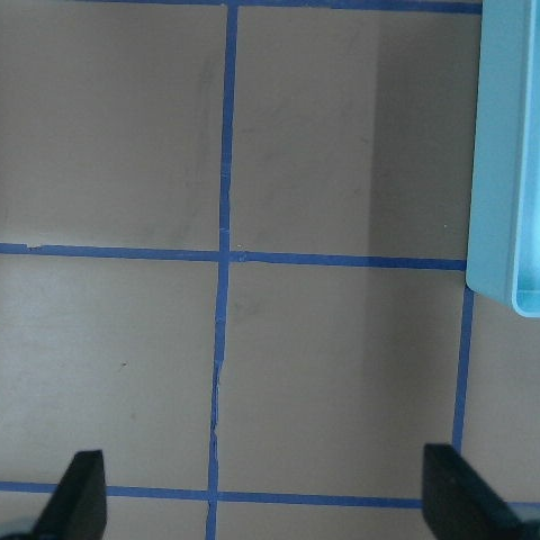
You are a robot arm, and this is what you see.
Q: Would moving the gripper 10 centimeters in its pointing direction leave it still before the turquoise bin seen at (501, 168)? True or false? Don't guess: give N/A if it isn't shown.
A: true
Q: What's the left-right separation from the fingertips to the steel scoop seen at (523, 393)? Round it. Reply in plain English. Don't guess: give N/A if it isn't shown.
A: N/A
